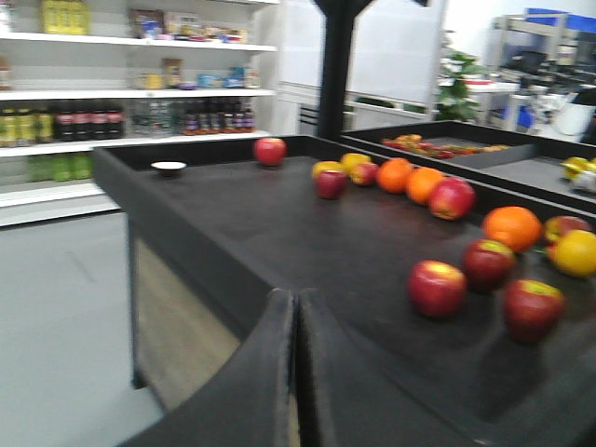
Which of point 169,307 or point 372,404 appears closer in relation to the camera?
point 372,404

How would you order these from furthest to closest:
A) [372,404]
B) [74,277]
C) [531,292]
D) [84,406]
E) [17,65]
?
[17,65], [74,277], [84,406], [531,292], [372,404]

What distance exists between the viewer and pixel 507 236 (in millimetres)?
910

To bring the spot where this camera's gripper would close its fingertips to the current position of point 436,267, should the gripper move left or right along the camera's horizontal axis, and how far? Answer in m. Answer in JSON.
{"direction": "right", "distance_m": 0.196}

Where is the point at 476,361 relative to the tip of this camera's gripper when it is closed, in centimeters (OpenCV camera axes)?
(22.1, 15.7, 44.7)

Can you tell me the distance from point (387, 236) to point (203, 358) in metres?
0.421

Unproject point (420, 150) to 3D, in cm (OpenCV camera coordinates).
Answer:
(37.5, -17.7, 138.7)

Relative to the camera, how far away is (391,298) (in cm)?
69.0

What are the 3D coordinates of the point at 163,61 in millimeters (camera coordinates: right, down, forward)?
(-945, -1055, 3309)

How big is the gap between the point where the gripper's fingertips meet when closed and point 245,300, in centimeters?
52.9

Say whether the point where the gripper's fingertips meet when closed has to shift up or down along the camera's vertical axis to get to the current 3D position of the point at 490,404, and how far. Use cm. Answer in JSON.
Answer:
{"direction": "down", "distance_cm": 18.1}

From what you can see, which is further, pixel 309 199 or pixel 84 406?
pixel 84 406

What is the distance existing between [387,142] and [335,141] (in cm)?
16.9

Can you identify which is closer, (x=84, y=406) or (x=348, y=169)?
(x=348, y=169)

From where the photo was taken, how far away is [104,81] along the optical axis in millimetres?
3131

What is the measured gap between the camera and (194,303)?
884 millimetres

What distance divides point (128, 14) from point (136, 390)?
2.527 meters

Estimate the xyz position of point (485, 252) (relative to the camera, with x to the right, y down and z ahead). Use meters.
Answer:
(0.279, 0.064, 0.681)

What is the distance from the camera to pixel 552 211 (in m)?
1.030

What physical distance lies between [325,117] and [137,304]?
77.5cm

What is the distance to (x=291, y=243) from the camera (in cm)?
84.0

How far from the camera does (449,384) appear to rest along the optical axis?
1.736 feet

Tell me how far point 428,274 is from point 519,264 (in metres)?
0.352

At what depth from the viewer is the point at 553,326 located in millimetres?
627

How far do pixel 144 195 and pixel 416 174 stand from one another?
0.568 metres

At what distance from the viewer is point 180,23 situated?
3200 millimetres

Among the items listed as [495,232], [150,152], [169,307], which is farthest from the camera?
[150,152]
